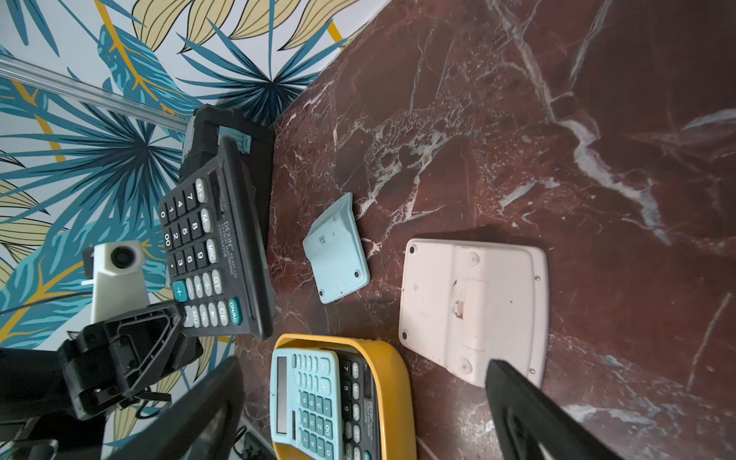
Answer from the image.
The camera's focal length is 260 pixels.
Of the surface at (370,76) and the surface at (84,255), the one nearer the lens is the surface at (84,255).
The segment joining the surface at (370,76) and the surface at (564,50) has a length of 27.4 centimetres.
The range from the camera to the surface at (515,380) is 8.2 centimetres.
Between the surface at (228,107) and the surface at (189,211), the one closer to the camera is the surface at (189,211).
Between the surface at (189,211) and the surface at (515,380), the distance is 23.1 centimetres.
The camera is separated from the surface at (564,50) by 23.1 centimetres.
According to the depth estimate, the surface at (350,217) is 39.6 centimetres from the camera.
